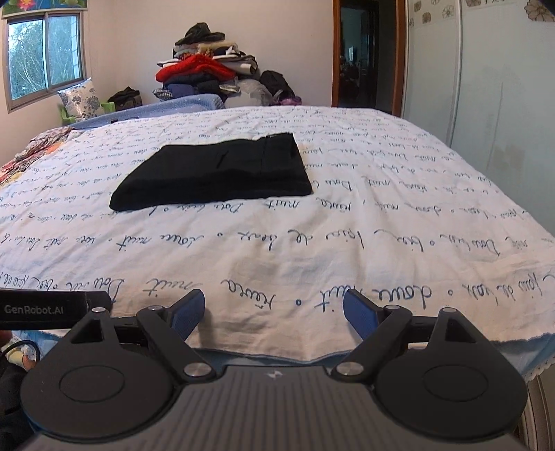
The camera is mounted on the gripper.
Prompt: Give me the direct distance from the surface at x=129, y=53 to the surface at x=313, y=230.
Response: The distance from the surface at x=129, y=53 to the surface at x=313, y=230 is 3.456 meters.

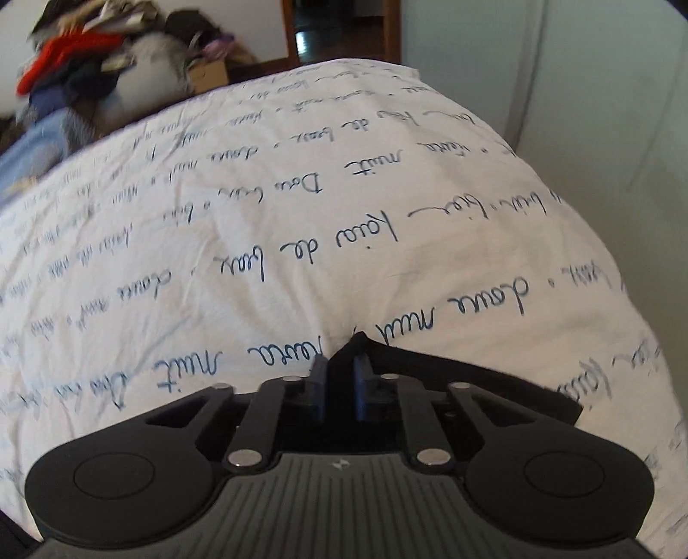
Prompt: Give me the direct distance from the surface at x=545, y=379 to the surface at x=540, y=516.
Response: The distance from the surface at x=545, y=379 to the surface at x=540, y=516 is 0.108 meters.

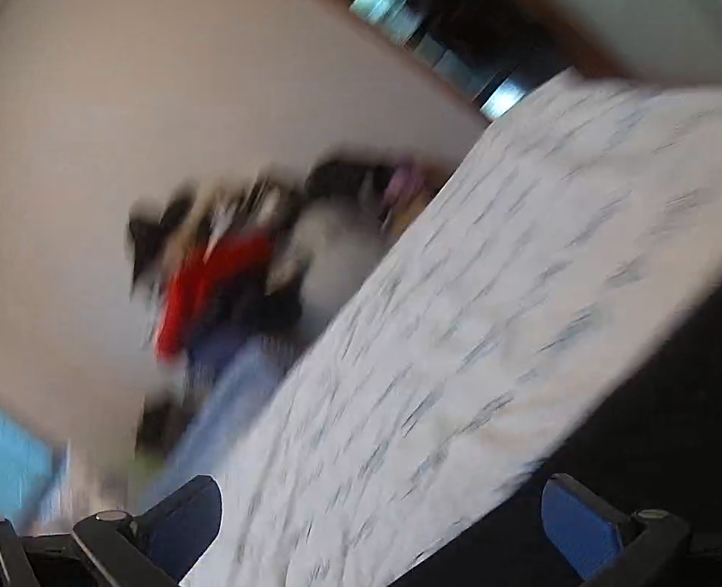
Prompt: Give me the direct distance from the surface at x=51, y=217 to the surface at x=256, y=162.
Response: The distance from the surface at x=51, y=217 to the surface at x=256, y=162 is 1.249 meters.

